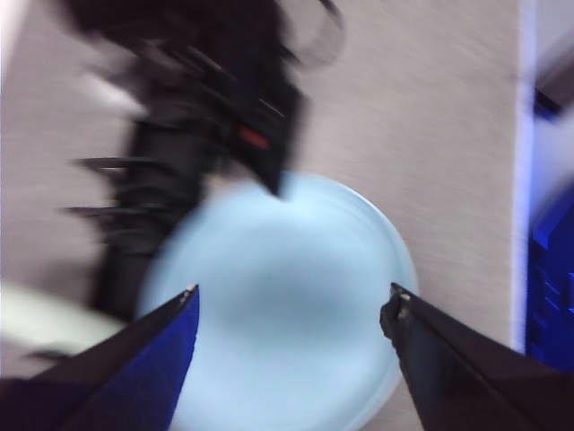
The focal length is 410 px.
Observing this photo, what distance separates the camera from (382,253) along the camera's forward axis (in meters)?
0.33

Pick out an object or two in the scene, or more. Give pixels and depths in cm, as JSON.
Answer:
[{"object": "blue plate", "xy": [279, 304], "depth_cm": 32.9}]

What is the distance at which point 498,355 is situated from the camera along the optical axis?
86mm

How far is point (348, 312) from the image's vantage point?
0.32 m

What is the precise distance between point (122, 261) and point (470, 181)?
35.6 cm

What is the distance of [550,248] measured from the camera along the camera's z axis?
2.725 feet

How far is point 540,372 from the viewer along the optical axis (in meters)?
0.08

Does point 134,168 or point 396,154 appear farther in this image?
point 134,168

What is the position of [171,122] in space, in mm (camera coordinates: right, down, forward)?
(-134, -102, 447)

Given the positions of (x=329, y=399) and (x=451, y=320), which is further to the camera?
(x=329, y=399)

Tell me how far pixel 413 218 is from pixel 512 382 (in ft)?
0.88

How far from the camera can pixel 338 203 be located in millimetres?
351

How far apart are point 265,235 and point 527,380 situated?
11.55 inches

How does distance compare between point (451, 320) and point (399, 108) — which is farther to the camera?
point (399, 108)

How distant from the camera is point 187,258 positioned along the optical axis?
0.38 meters

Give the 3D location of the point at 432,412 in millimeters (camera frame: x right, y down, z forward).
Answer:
(34, 48, 101)

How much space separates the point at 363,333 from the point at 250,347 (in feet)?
0.29

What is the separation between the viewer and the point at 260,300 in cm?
33.5
